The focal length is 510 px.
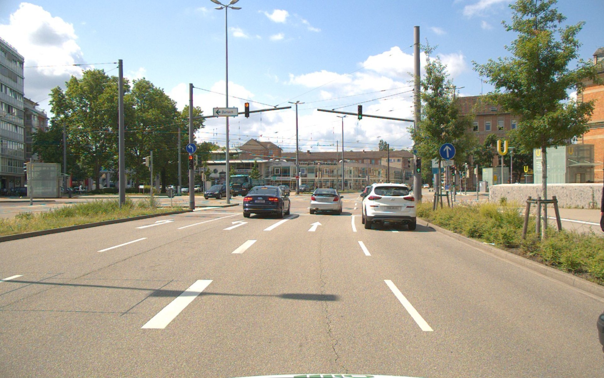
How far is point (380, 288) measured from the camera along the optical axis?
7887 millimetres

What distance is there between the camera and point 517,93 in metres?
11.4

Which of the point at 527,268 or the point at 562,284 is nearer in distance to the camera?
the point at 562,284

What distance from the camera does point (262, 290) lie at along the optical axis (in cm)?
755

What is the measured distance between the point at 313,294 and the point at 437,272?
309 centimetres

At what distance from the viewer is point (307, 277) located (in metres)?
8.65

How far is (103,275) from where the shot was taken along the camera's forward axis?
8463 mm

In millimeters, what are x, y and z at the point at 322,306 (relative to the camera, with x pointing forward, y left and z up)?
(6695, -202, -1507)

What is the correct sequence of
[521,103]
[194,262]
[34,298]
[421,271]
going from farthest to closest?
1. [521,103]
2. [194,262]
3. [421,271]
4. [34,298]

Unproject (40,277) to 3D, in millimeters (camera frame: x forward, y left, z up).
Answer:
(8110, 4249, -1400)

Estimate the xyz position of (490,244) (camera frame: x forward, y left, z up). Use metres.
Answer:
(12.79, -4.63, -1.41)

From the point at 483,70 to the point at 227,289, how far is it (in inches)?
319

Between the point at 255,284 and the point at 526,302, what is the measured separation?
156 inches

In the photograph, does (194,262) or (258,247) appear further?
(258,247)

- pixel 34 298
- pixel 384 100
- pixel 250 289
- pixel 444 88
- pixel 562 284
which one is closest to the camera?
pixel 34 298

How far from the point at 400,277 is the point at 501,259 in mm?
3484

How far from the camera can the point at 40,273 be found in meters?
8.58

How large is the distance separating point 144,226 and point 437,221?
11127 mm

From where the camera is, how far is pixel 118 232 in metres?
15.7

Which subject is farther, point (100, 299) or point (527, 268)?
point (527, 268)

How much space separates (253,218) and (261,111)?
9397 mm

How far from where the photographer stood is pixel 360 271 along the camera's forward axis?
9.31 metres

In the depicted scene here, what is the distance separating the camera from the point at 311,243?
13908mm
